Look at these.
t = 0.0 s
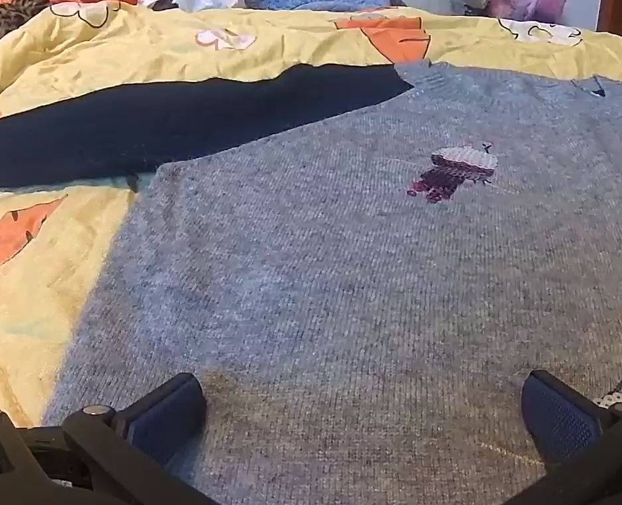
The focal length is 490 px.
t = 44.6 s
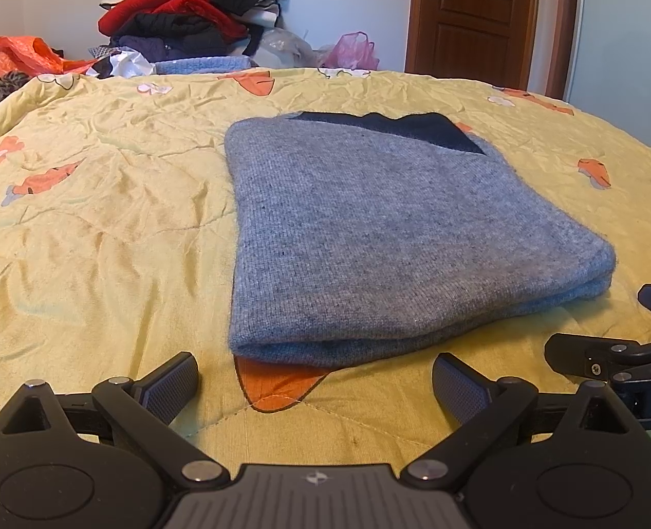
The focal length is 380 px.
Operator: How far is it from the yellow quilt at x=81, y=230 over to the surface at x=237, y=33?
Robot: 173.0 cm
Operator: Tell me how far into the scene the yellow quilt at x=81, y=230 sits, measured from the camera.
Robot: 21.3 cm
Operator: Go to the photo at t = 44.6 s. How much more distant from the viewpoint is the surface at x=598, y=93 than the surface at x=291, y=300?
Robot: 86.6 cm
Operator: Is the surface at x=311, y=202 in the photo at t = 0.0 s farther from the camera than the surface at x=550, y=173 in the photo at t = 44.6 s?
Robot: No
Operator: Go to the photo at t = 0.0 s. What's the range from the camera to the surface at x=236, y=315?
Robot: 16.6 cm
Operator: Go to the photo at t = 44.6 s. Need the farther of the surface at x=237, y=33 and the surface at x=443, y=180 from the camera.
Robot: The surface at x=237, y=33
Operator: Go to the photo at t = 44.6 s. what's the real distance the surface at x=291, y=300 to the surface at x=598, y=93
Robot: 145.5 cm
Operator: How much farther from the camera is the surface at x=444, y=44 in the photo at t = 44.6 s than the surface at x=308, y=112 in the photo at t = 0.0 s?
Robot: 174.2 cm
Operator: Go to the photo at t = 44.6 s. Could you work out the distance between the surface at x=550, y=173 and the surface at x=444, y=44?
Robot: 218.5 cm
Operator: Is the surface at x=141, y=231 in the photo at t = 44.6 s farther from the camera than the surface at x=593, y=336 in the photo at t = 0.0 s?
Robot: Yes
